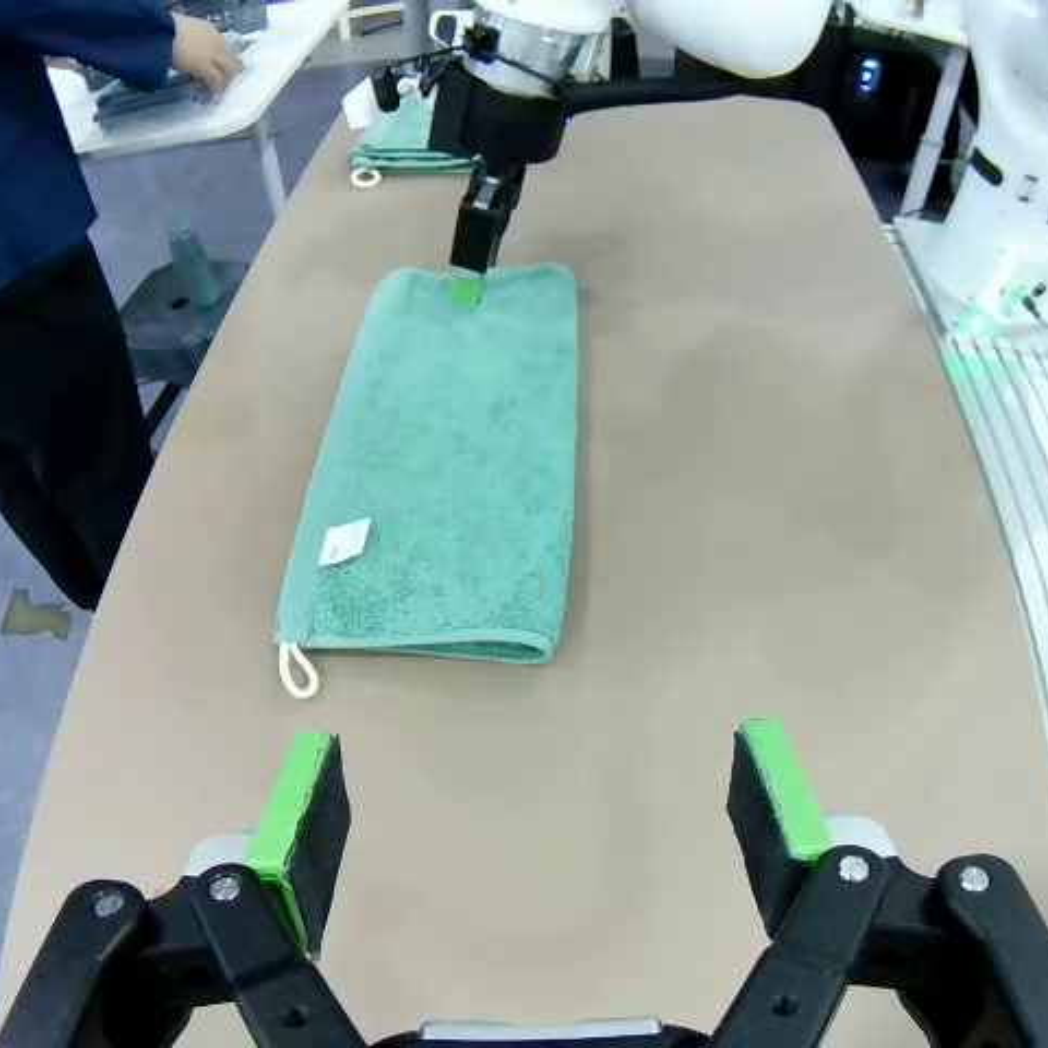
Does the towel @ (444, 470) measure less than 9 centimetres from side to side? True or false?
False.
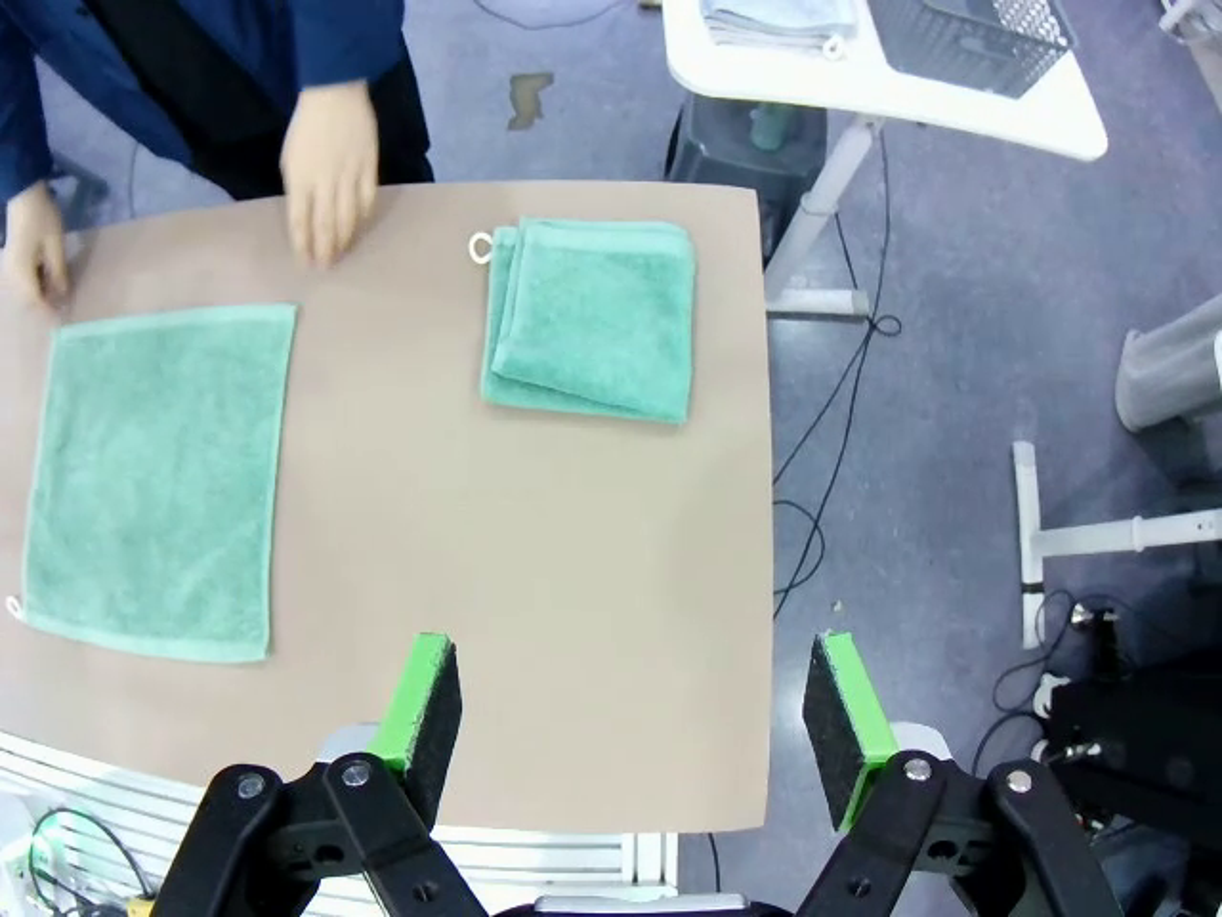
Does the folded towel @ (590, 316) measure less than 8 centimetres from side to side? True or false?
False.
